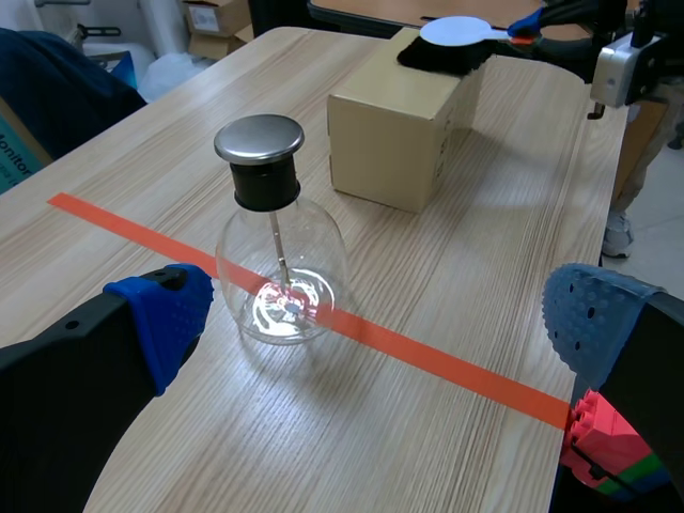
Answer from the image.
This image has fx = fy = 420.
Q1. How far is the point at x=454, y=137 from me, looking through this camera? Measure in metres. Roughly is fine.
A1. About 0.43 metres.

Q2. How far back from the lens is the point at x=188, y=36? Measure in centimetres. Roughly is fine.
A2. About 220 centimetres.

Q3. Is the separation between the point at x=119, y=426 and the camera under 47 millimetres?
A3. No.

